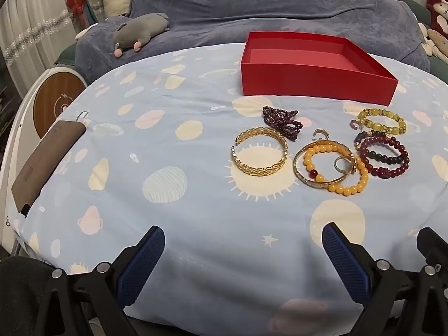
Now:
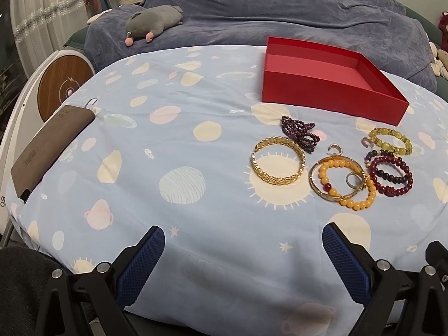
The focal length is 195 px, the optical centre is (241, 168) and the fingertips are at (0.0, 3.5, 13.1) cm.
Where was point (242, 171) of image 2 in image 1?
[223, 166]
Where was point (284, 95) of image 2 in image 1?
[266, 86]
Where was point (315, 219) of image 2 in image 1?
[301, 208]
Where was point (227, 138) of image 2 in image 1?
[208, 135]
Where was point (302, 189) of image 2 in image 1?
[285, 178]
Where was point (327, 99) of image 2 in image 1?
[311, 85]
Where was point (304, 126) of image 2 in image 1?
[287, 115]
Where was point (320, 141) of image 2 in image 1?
[304, 127]
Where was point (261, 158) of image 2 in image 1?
[242, 151]
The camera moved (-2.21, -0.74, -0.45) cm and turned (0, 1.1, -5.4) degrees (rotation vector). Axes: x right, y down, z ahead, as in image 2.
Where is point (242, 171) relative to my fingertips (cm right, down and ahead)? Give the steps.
Match in image 1: (223, 166)
Lens distortion: small
With the camera's turn undone = (223, 166) rotated by (0, -1.1, 5.4) degrees = (219, 164)
Disparity in x = 219 - 242 = -23 px
Pixels from centre = 219 - 241 = -22 px
Depth = (focal length * move right - pixels from centre * move ahead) / disparity = (195 * (-2.21) - (-22) * (-0.45)) / (-23) = (-430.95 - 9.9) / (-23) = -440.85 / (-23) = 19.2 cm
Right of the camera = (x - centre x) * depth / focal length = (242 - 241) * 19.2 / 195 = 0.1 cm
Down from the camera = (y - centre y) * depth / focal length = (171 - 168) * 19.2 / 195 = 0.3 cm
Offset = (right, down, depth) - fingertips = (0.1, 0.3, 19.2) - (0.0, 3.5, 13.1) = (0.1, -3.2, 6.1) cm
Between the fingers? no
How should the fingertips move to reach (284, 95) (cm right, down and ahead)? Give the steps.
Match in image 1: (266, 86)
Lens distortion: too large to triangulate
Depth by eye ≈ 25.5 cm
Right of the camera ≈ 6.0 cm
Down from the camera ≈ -10.3 cm
Offset = (right, down, depth) - fingertips = (6.0, -10.3, 25.5) - (0.0, 3.5, 13.1) = (6.0, -13.8, 12.4) cm
Between the fingers? no
